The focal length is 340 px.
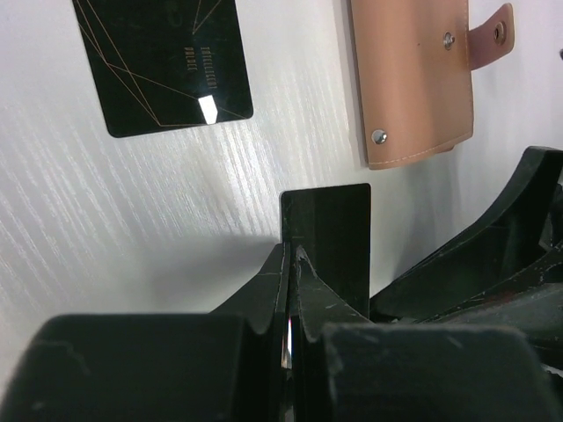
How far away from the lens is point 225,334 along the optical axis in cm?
3.4

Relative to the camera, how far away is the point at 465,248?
184 millimetres

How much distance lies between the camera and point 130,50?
0.363ft

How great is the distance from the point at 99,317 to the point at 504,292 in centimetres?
14.7

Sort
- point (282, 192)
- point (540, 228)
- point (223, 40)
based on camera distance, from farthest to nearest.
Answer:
1. point (540, 228)
2. point (282, 192)
3. point (223, 40)

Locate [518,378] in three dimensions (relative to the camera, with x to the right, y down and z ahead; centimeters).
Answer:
(2.1, 1.5, 3.0)

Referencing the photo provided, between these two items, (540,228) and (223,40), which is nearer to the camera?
(223,40)

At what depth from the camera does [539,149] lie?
0.171 metres

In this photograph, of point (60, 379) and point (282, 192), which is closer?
point (60, 379)

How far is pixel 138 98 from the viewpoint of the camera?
4.48 inches

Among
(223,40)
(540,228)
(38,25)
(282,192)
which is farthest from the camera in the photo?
(540,228)

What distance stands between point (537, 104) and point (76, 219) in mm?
309

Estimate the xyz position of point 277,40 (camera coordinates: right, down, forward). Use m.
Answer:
(-0.003, -0.069, 0.137)

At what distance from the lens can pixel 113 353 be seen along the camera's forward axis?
1.26 inches

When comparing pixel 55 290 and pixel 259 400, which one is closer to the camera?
pixel 259 400

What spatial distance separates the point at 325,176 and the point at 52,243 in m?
0.109

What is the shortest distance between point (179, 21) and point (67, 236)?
81 millimetres

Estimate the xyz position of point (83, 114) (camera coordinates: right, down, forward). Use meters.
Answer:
(-0.063, -0.030, 0.106)

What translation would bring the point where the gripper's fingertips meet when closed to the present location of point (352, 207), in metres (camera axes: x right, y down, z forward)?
(0.032, -0.021, 0.021)

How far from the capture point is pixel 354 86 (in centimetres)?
16.1

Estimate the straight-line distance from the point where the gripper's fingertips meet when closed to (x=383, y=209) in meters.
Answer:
0.065

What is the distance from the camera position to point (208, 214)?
13.2cm

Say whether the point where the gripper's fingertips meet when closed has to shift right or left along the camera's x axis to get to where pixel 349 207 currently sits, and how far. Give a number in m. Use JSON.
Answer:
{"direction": "right", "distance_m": 0.030}

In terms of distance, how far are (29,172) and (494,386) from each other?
12.1cm

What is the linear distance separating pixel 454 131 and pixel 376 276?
0.088 meters

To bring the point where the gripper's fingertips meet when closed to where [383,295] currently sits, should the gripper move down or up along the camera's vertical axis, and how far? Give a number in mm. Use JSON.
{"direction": "down", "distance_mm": 28}

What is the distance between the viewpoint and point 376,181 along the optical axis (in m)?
0.178
